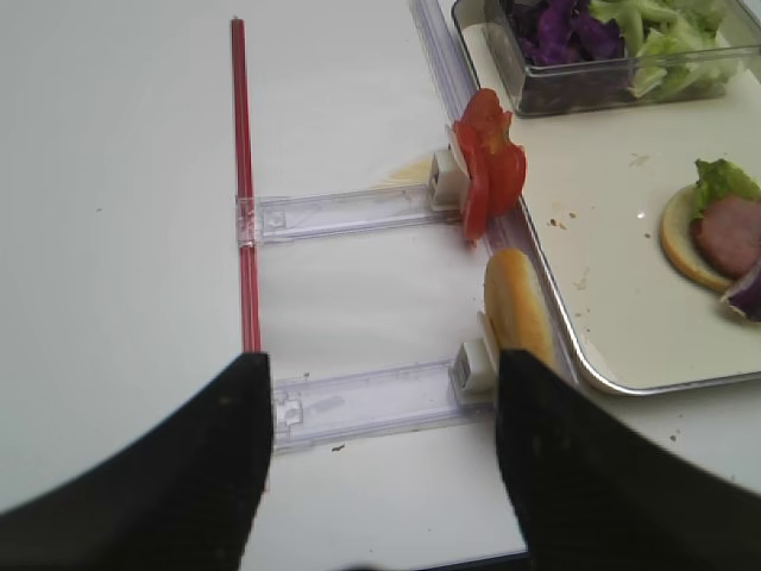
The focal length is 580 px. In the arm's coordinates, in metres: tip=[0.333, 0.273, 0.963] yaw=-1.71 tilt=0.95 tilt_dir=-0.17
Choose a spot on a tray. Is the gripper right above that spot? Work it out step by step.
Tray: pixel (646, 332)
Where the gripper would land: (367, 539)
Error right in the picture: about 0.170 m
Error up in the picture: about 0.113 m
Picture right, in the arm's axes = (cos(yaw), sin(yaw)) = (cos(-1.71), sin(-1.71)) = (-0.139, -0.990)
Picture up, in the arm's axes = (-sin(yaw), cos(yaw)) = (0.990, -0.139)
Move = error right * picture right + error up * picture up = 0.170 * (-0.139, -0.990) + 0.113 * (0.990, -0.139) = (0.088, -0.184) m
Goal = tip + move = (0.333, 0.273) + (0.088, -0.184) = (0.421, 0.089) m
Length of the move = sqrt(0.088^2 + (-0.184)^2) = 0.204 m
Lined up (within 0.02 m)? 0.204 >= 0.02, so no
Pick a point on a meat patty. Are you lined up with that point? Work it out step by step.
Meat patty: pixel (728, 232)
Where the gripper would land: (367, 539)
Error right in the picture: about 0.222 m
Error up in the picture: about 0.166 m
Picture right, in the arm's axes = (cos(yaw), sin(yaw)) = (cos(-1.71), sin(-1.71)) = (-0.139, -0.990)
Picture up, in the arm's axes = (-sin(yaw), cos(yaw)) = (0.990, -0.139)
Move = error right * picture right + error up * picture up = 0.222 * (-0.139, -0.990) + 0.166 * (0.990, -0.139) = (0.133, -0.243) m
Goal = tip + move = (0.333, 0.273) + (0.133, -0.243) = (0.466, 0.030) m
Length of the move = sqrt(0.133^2 + (-0.243)^2) = 0.277 m
Lined up (within 0.02 m)? 0.277 >= 0.02, so no
